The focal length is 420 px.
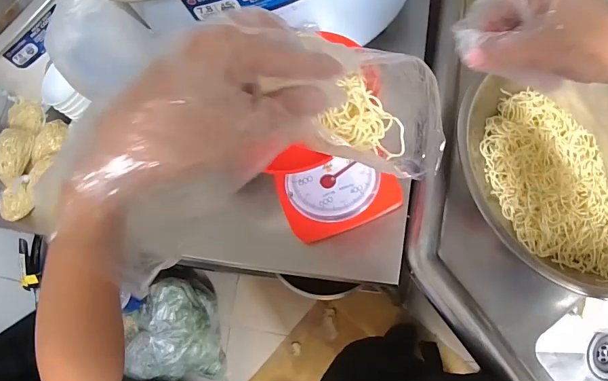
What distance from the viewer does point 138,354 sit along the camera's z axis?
3.772ft

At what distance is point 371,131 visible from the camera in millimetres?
353

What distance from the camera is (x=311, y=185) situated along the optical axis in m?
0.486

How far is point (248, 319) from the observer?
1.411 metres

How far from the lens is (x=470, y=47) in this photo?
237 mm

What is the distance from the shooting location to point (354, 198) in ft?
1.621

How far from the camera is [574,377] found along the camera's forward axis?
692mm

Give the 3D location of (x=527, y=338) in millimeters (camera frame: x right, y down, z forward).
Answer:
(284, 183, 451)

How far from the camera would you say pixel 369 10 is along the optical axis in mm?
532

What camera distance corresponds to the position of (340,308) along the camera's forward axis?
1334mm
